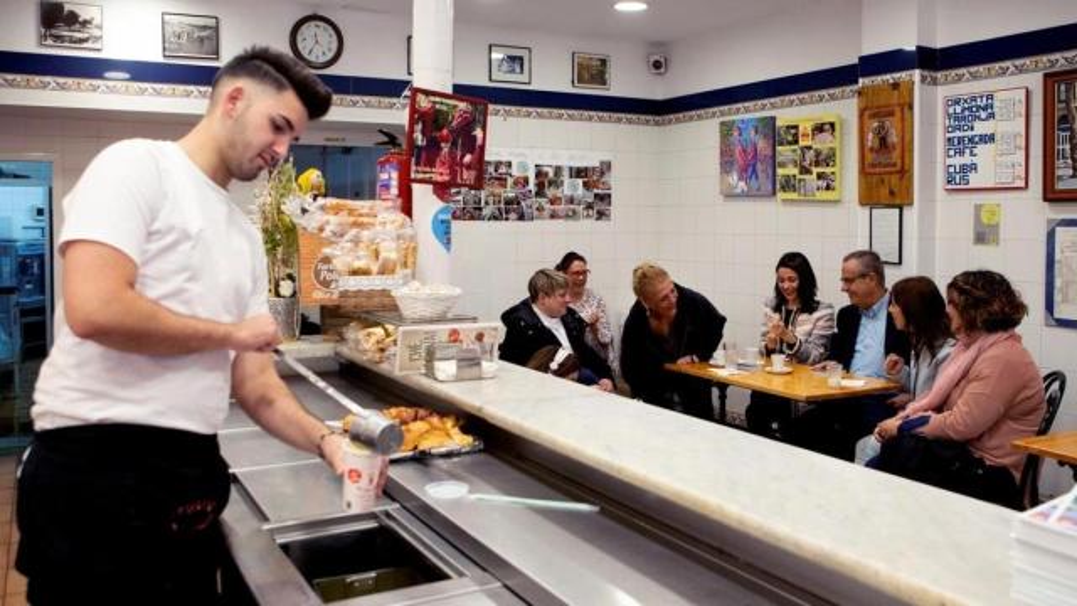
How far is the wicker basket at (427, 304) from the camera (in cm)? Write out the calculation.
Opposite edges: (392, 294), (461, 294)
Physical span ≈ 22.8 cm
Span in the image = 461 − 392 = 69 px
Focal length ≈ 930 px
Distance from the camera = focal length × physical span / span in the image = 930 × 22.8 / 69 = 307.3 cm
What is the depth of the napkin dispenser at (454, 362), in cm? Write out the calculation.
Opposite edges: (425, 362), (483, 362)
Physical span ≈ 18.0 cm
Span in the image = 483 − 425 = 58 px
Distance from the camera = focal length × physical span / span in the image = 930 × 18.0 / 58 = 288.6 cm
